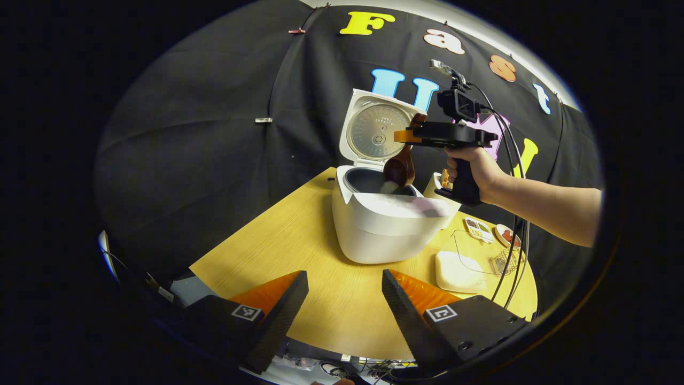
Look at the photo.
1. Looking at this photo, what's the depth of the spot at x=373, y=147, in centimetres?
49.5
2. Tell me how far into the scene the spot at x=294, y=145 sits, measured from the camera. Measure in centimetres.
84.5
3. Which is the far one, the spot at x=306, y=178 or the spot at x=370, y=309?
spot at x=306, y=178
4. Checking: how far is the spot at x=243, y=220 from my camera right now, in centimetres?
89.0
